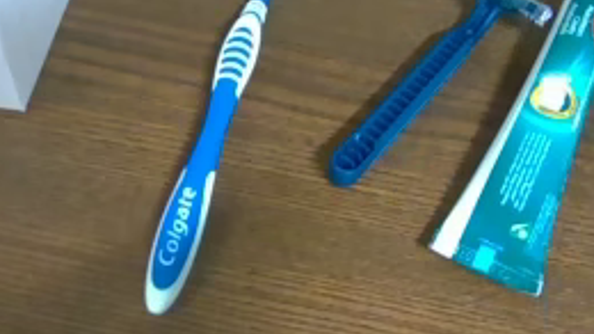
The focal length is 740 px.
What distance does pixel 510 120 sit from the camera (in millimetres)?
261

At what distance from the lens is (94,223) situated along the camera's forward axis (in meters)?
0.236

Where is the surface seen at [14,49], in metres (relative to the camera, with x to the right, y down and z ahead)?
(-0.095, -0.040, 0.241)

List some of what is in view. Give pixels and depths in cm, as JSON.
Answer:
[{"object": "toothbrush", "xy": [229, 106], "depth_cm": 25.6}, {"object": "razor", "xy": [421, 83], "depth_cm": 27.5}, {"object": "toothpaste tube", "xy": [538, 140], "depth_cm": 25.4}]

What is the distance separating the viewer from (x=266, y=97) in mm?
272

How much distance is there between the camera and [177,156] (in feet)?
0.832

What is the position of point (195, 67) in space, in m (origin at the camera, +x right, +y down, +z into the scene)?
(-0.039, -0.038, 0.277)

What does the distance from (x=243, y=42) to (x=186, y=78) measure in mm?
25

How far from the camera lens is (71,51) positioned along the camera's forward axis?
27.6 centimetres

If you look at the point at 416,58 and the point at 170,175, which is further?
the point at 416,58

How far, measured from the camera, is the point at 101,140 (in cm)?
25.4

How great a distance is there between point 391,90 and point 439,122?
0.021 metres

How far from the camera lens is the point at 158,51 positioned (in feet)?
0.918

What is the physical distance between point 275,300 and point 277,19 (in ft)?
0.393

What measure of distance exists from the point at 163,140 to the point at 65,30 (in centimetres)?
6.6

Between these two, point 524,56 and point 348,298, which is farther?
point 524,56

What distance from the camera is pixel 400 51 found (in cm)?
29.2
